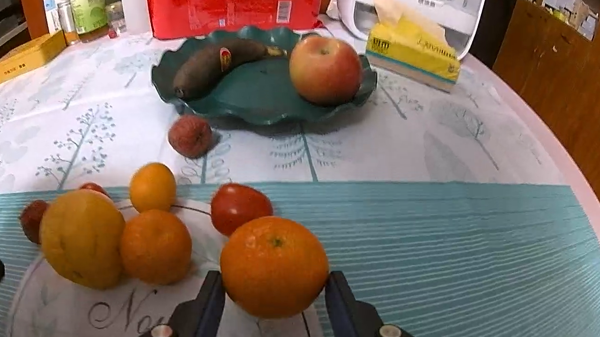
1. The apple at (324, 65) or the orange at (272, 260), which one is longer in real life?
The apple
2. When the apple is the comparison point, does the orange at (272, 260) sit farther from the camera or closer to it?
Closer
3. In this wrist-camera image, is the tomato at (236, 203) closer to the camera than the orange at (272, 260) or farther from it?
Farther
